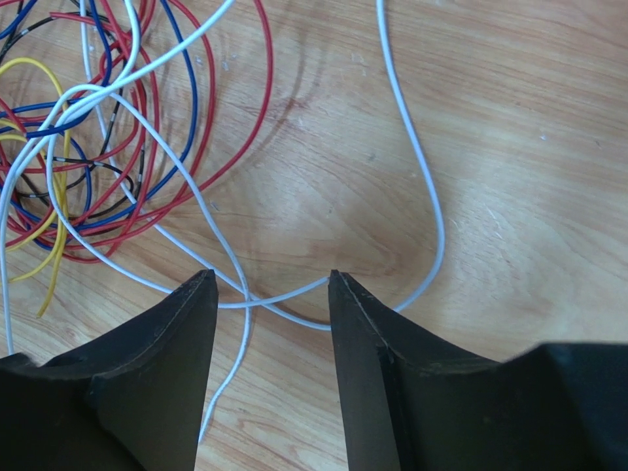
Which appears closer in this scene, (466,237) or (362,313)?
(362,313)

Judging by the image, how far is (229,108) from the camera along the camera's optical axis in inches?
6.14

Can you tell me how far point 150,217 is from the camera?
17.2cm

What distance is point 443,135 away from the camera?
0.471 feet

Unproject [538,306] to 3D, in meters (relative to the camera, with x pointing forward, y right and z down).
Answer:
(0.148, 0.074, 0.024)

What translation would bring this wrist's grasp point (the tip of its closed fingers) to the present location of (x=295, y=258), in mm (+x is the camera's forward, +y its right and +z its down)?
(13, 8, -8)

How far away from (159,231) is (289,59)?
3.32 inches

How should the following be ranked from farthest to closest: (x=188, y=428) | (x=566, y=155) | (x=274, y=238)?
(x=274, y=238) > (x=566, y=155) > (x=188, y=428)

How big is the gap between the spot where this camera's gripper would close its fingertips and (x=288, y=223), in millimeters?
25

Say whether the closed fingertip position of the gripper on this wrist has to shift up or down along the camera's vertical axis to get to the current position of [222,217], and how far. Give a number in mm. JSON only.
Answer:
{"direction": "up", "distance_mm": 24}

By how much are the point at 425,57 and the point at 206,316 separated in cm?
10.8

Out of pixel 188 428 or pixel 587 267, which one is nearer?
pixel 188 428

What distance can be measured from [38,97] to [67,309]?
0.097 meters

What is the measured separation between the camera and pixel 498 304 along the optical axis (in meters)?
0.150

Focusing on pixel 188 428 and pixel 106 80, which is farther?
pixel 106 80

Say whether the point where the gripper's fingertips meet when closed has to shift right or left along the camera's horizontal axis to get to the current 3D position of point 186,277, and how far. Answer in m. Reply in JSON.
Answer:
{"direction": "left", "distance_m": 0.038}

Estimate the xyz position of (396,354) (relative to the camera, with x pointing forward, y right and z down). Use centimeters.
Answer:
(7.8, 1.5, 2.1)

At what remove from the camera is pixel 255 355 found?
17.3 cm

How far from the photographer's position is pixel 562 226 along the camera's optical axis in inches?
5.59

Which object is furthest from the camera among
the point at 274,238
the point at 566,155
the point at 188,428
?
the point at 274,238

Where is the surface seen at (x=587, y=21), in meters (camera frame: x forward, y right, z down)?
(0.130, 0.079, -0.063)

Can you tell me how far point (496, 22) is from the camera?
0.135 meters

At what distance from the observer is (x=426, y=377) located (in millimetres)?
54

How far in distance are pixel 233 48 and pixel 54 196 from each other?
9.3cm

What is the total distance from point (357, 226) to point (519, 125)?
6.0 cm

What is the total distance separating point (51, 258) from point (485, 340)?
177 millimetres

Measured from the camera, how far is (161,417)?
78 millimetres
